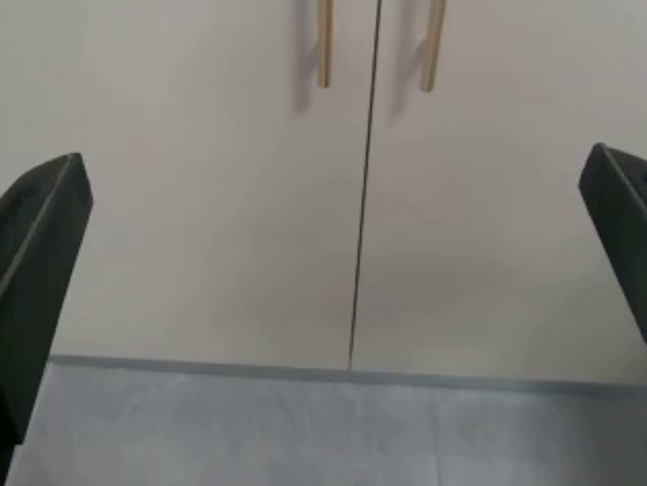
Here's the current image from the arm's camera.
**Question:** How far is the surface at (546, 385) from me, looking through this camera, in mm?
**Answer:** 969 mm

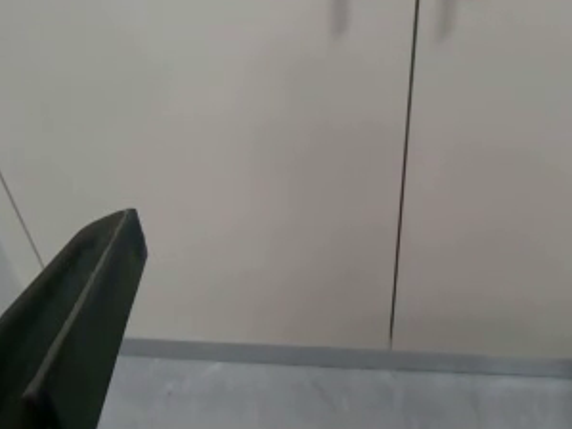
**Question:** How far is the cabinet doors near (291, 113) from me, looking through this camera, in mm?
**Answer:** 541 mm

